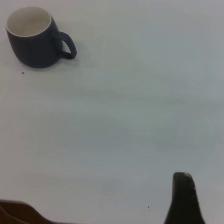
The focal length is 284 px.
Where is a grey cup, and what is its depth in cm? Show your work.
Location: (31, 44)
Edge pixels: (10, 45), (58, 30)
Apparent size = √((58 - 10)² + (45 - 30)²) = 50 px
Physical size ≈ 9.1 cm
Depth = focal length · physical size / apparent size = 284 · 9.1 / 50 = 51.7 cm
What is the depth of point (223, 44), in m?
0.618
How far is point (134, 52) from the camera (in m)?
0.603
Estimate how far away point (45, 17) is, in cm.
54.1
